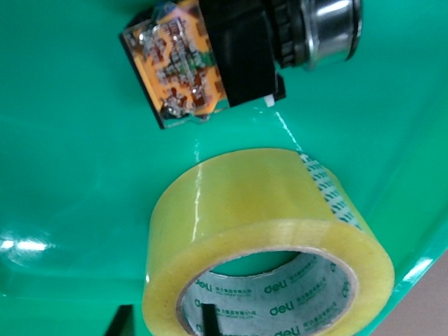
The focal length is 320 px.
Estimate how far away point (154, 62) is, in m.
0.095
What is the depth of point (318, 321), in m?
0.164
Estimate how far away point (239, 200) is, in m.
0.126
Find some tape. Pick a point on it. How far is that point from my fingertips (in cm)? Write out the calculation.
Where the fingertips would meet: pixel (168, 322), depth ≈ 16.4 cm
Tape: pixel (268, 248), depth ≈ 12.0 cm
Ahead = object depth − fingertip depth = 12.0 − 16.4 = -4.4 cm
Right of the fingertips ≈ 4.0 cm
Down from the fingertips ≈ -4.5 cm
Total distance = √(ahead² + right² + down²) = √((-4.4)² + 4.0² + (-4.5)²) = 7.5 cm
